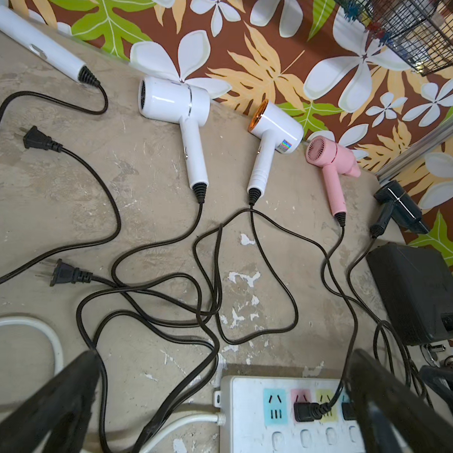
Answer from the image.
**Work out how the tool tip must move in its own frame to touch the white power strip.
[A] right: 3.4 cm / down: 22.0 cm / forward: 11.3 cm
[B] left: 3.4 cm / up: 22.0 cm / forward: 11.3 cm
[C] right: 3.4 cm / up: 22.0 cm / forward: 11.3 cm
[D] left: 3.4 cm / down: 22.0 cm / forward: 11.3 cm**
A

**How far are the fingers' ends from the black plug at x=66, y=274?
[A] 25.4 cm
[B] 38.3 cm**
A

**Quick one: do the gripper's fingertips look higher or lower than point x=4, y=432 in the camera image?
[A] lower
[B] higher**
B

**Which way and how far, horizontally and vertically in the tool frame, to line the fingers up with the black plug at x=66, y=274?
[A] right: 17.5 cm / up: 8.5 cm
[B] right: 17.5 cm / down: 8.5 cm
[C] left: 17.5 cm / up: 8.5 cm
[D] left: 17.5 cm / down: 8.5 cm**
D

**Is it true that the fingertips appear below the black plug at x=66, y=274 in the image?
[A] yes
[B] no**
A

